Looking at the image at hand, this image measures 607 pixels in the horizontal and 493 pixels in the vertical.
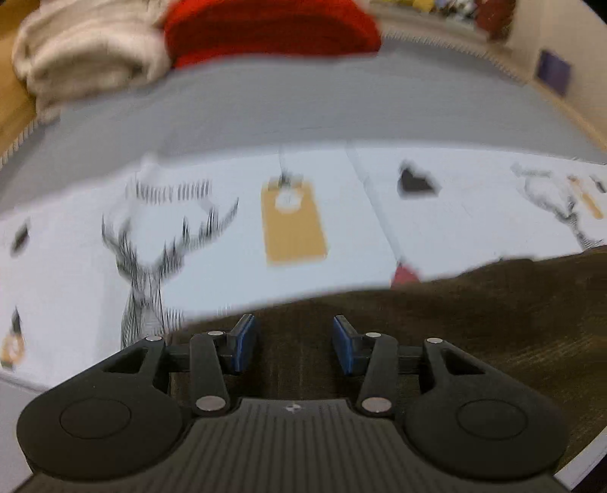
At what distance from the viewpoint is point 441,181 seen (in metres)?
0.338

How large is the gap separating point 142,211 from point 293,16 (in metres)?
0.609

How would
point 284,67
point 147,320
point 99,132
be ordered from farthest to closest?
point 284,67
point 99,132
point 147,320

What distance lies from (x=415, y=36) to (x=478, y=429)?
4.863 ft

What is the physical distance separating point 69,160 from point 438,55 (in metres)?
1.187

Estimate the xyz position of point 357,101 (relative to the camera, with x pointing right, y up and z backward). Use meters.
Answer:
(0.115, 0.291, -0.471)

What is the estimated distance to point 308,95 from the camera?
19.04 inches

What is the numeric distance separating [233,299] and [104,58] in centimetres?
77.2

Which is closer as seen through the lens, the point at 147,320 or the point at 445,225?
the point at 147,320

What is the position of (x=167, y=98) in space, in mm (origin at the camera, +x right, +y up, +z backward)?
(-298, 357, -523)

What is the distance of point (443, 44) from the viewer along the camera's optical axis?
910 millimetres

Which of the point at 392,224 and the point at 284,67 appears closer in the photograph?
the point at 392,224

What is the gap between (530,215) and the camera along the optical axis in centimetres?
30.5

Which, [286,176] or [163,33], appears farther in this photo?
[163,33]

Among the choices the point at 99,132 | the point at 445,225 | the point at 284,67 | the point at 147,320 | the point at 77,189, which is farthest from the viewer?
the point at 284,67

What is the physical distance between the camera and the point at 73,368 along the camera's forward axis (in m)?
0.195

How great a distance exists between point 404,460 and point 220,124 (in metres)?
0.493

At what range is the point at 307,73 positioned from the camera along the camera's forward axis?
0.552 metres

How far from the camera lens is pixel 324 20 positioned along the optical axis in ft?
1.745

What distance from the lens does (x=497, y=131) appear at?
442 millimetres

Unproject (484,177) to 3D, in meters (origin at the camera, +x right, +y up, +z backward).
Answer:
(0.285, 0.117, -0.348)

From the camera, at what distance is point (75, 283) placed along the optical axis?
9.93 inches

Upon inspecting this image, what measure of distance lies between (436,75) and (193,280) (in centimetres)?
79.7
